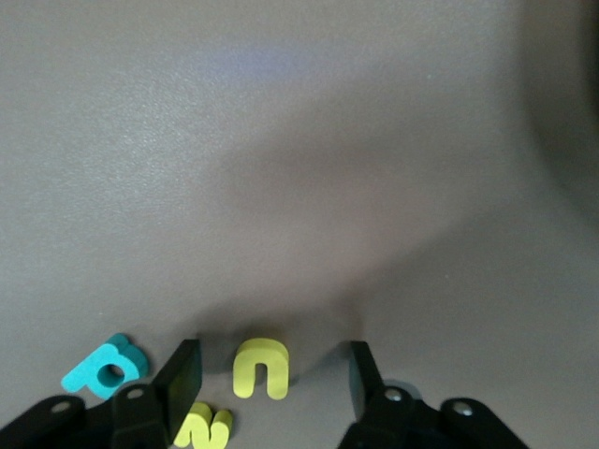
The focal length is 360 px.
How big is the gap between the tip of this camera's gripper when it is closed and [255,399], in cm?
2.2

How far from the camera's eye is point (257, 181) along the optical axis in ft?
0.47

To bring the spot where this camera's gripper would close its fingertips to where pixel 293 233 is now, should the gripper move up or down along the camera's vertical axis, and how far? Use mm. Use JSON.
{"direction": "up", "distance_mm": 57}

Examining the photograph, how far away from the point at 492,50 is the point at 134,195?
146 mm

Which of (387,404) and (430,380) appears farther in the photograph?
(430,380)

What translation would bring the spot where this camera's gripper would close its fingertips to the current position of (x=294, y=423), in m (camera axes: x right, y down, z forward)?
(0.007, 0.031, 0.002)

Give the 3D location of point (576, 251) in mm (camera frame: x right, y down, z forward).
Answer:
(112, 10, 146)

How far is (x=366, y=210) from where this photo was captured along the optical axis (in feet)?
0.47

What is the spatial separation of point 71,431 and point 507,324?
0.532 ft

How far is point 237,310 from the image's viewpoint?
154 millimetres

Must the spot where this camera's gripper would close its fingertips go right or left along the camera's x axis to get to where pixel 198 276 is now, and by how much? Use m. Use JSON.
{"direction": "left", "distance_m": 0.032}

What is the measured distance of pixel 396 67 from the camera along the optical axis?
0.13 metres

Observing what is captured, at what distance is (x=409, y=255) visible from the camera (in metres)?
0.15

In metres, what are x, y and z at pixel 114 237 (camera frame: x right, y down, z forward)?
(-0.077, 0.005, 0.148)

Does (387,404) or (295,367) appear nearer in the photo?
(387,404)

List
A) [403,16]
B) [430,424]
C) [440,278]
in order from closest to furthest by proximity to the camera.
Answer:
[430,424] < [403,16] < [440,278]

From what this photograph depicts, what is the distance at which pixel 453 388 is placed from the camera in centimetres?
16.1

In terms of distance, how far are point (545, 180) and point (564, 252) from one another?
0.03 meters

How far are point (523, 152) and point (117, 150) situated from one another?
6.18 inches

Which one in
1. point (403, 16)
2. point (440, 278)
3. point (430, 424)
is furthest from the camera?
point (440, 278)

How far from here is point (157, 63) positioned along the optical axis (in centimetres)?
13.4

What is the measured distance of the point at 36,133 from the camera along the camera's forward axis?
14.0 cm

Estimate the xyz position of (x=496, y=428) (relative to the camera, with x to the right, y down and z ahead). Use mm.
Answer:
(52, 54, 96)

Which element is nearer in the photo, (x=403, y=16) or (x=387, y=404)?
(x=387, y=404)

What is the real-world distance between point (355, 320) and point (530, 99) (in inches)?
4.30

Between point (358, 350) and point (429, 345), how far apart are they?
0.116 ft

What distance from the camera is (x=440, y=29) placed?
12.9 centimetres
